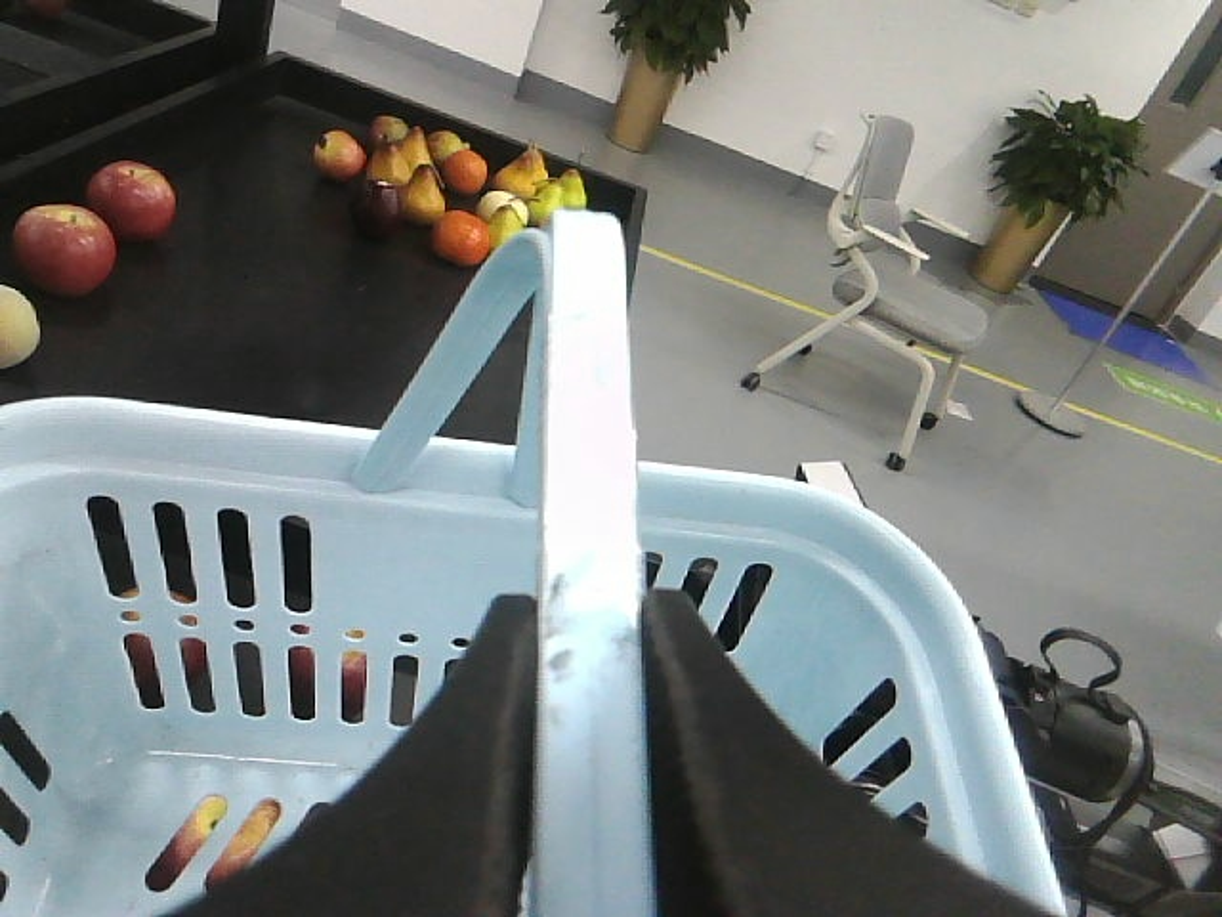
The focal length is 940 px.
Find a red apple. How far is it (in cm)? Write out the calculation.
Position in the image: (62, 239)
Endpoints: (64, 205), (64, 295)
Size in pixels = 295 − 205 = 90 px
True size ≈ 9.1 cm
Distance from the camera = focal length × true size ÷ size in pixels = 940 × 9.1 ÷ 90 = 95.0 cm
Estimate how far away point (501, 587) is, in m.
0.276
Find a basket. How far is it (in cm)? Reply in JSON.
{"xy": [146, 698], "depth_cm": 31.5}
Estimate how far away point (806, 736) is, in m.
0.279
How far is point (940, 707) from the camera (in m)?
0.224
